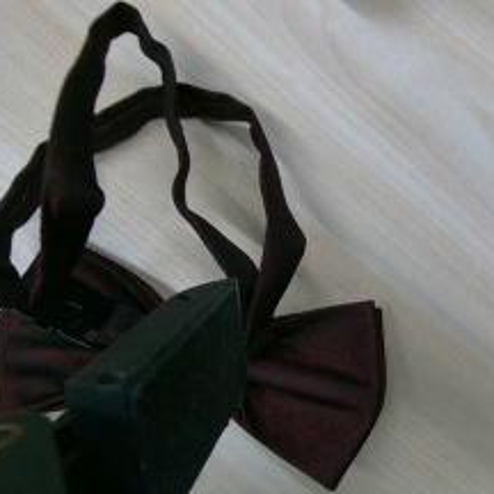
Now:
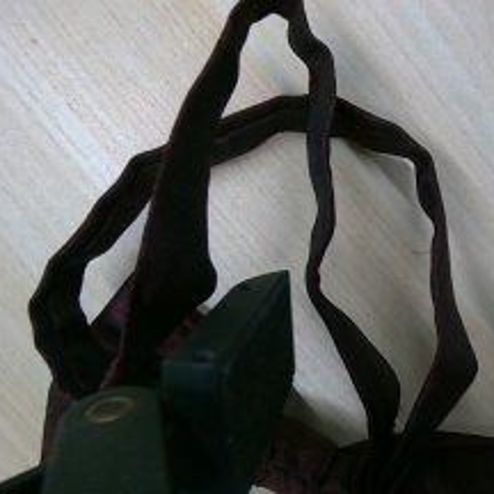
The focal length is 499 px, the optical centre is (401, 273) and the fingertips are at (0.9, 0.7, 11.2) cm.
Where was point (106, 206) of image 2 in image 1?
[23, 181]
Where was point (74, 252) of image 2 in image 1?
[2, 216]
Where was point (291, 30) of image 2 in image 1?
[141, 42]
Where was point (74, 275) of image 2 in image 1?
[3, 238]
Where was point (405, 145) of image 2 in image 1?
[236, 107]
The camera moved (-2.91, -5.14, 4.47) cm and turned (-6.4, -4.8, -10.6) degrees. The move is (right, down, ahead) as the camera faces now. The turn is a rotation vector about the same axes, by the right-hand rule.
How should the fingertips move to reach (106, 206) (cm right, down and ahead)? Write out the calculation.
Match in image 1: (23, 181)
Lens distortion: small
With the camera's turn undone = (23, 181) rotated by (6.4, 4.8, 10.6) degrees = (101, 66)
Shift in y = 66 - 206 = -140 px
Pixels from centre = 66 - 273 = -207 px
Depth = (focal length × move down - pixels from centre × move ahead) / shift = (499 × (-5.14) - (-207) × 4.47) / (-140) = (-2564.86 - (-925.29)) / (-140) = -1639.57 / (-140) = 11.7 cm
Right of the camera = (x - centre x) × depth / focal length = (106 - 401) × 11.7 / 499 = -6.9 cm
Down from the camera = (y - centre y) × depth / focal length = (206 - 273) × 11.7 / 499 = -1.6 cm
Offset = (right, down, depth) - fingertips = (-6.9, -1.6, 11.7) - (0.9, 0.7, 11.2) = (-7.8, -2.3, 0.5) cm
Would closing now pinch that exact spot? no
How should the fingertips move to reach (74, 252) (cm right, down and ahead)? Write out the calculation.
Match in image 1: (2, 216)
Lens distortion: small
With the camera's turn undone = (2, 216) rotated by (6.4, 4.8, 10.6) degrees = (78, 97)
Shift in y = 97 - 252 = -155 px
Pixels from centre = 97 - 273 = -176 px
Depth = (focal length × move down - pixels from centre × move ahead) / shift = (499 × (-5.14) - (-176) × 4.47) / (-155) = (-2564.86 - (-786.72)) / (-155) = -1778.14 / (-155) = 11.5 cm
Right of the camera = (x - centre x) × depth / focal length = (74 - 401) × 11.5 / 499 = -7.5 cm
Down from the camera = (y - centre y) × depth / focal length = (252 - 273) × 11.5 / 499 = -0.5 cm
Offset = (right, down, depth) - fingertips = (-7.5, -0.5, 11.5) - (0.9, 0.7, 11.2) = (-8.4, -1.2, 0.3) cm
Would closing now pinch that exact spot? no
